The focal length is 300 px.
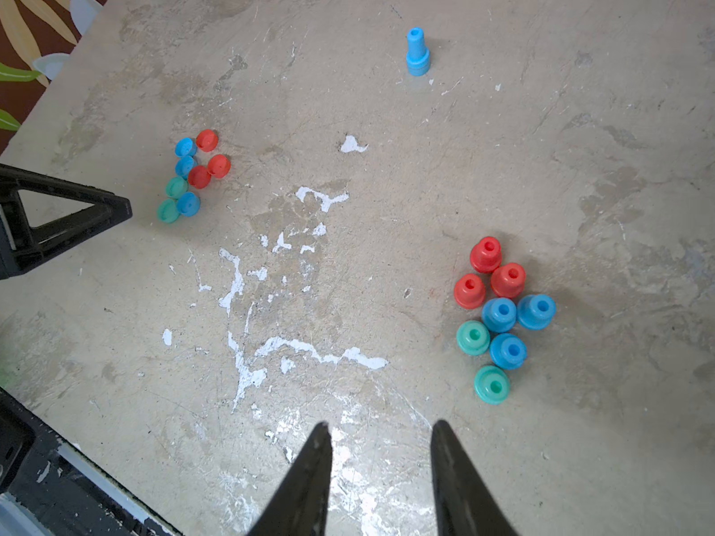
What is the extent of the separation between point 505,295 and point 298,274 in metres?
0.194

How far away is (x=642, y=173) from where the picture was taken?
9.67 inches

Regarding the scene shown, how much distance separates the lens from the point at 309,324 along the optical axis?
0.292m

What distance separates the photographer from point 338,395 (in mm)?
267

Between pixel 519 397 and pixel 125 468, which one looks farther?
pixel 125 468

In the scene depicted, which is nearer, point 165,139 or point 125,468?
point 125,468

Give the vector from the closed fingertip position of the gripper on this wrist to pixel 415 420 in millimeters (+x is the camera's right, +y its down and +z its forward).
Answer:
(41, 66, 149)

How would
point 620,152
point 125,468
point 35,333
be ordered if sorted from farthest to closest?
point 35,333 > point 125,468 > point 620,152

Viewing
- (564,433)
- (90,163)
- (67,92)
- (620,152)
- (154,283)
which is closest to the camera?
(564,433)

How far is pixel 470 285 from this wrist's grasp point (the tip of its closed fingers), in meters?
0.166

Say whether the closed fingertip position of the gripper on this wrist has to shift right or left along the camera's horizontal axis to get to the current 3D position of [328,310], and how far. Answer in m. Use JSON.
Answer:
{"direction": "left", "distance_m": 0.034}

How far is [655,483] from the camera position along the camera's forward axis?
192 millimetres

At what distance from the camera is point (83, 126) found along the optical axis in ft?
1.562

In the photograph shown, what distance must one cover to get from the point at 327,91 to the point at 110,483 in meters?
0.444

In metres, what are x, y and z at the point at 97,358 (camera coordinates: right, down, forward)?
(-0.283, 0.093, 0.351)

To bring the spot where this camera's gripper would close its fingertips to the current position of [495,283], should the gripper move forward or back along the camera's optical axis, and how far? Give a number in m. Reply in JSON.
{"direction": "forward", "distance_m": 0.138}

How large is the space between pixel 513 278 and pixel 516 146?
0.457 ft

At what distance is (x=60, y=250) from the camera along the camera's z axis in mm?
234

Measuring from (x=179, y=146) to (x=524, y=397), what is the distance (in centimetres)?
46.1

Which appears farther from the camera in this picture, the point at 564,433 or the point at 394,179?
the point at 394,179

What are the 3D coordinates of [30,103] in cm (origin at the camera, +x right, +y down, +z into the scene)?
(-56.2, -26.5, 56.1)

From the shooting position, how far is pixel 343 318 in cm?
28.5

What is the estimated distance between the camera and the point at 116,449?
0.314 m

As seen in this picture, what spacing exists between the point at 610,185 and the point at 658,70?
0.124 m

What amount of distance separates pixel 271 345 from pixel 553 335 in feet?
0.815

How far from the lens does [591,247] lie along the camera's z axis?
0.792 feet

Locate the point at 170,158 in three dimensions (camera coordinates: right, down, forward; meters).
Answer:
(-0.239, -0.131, 0.407)
